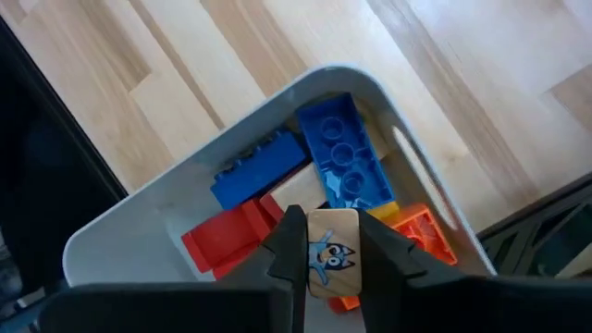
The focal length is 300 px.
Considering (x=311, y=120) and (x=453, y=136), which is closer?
(x=311, y=120)

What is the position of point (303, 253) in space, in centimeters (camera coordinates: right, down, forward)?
(0.1, 2.4, 8.4)

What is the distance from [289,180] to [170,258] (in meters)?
0.12

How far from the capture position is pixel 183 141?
0.770 ft

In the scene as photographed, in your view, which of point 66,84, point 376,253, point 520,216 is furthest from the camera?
point 66,84

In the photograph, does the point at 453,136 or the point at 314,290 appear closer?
the point at 314,290

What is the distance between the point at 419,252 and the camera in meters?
0.07

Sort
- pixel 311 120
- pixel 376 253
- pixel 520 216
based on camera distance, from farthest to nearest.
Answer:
1. pixel 520 216
2. pixel 311 120
3. pixel 376 253

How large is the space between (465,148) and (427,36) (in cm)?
7.6

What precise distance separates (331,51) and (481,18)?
0.09 m

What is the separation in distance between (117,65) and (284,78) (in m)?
0.14

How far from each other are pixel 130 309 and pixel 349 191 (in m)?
0.13

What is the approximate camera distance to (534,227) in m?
0.18

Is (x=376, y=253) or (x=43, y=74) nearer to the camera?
(x=376, y=253)

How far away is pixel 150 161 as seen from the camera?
0.800ft

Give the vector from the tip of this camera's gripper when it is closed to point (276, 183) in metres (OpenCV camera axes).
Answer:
(-0.026, -0.010, 0.065)

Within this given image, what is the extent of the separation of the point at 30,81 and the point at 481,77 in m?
0.34

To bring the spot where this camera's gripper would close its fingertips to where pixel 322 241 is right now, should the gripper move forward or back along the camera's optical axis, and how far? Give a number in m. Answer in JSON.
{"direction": "back", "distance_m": 0.020}

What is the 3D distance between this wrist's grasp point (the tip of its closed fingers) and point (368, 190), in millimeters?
54

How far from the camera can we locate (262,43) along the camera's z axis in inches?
8.22

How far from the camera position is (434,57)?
0.19m

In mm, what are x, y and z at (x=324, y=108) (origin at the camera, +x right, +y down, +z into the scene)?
(12, -33, 163)

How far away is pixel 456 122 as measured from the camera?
195mm

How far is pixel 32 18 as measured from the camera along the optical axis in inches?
9.37

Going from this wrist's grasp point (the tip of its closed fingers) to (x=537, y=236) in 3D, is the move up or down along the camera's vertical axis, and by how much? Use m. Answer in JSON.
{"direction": "down", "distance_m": 0.021}

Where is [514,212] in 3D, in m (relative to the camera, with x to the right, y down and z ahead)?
(0.143, 0.029, 0.199)

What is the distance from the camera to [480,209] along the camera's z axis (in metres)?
0.20
